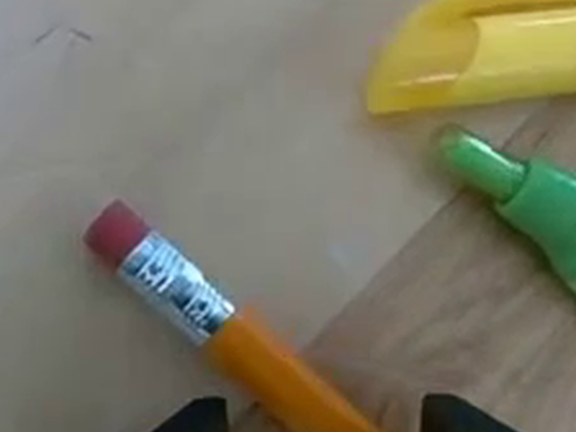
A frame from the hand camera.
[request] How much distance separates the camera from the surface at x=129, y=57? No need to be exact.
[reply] 10 cm.
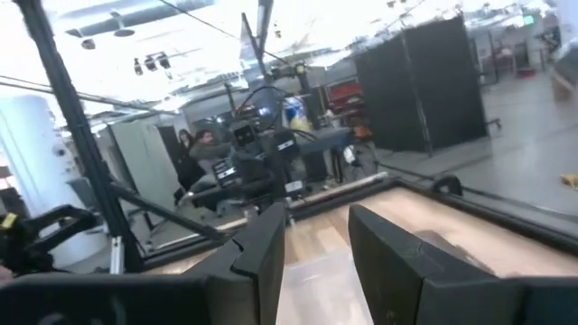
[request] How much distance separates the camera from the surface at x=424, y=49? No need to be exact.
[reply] 367 cm.
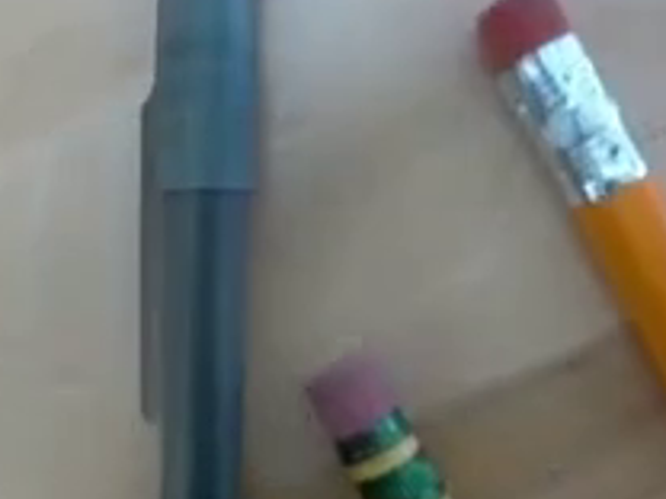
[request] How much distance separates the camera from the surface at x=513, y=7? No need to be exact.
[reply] 11 cm.
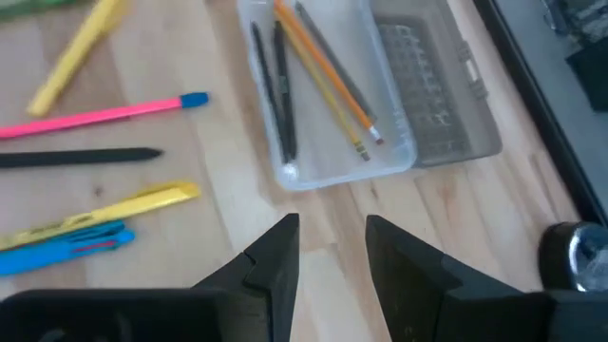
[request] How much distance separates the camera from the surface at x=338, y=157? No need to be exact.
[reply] 29 cm.
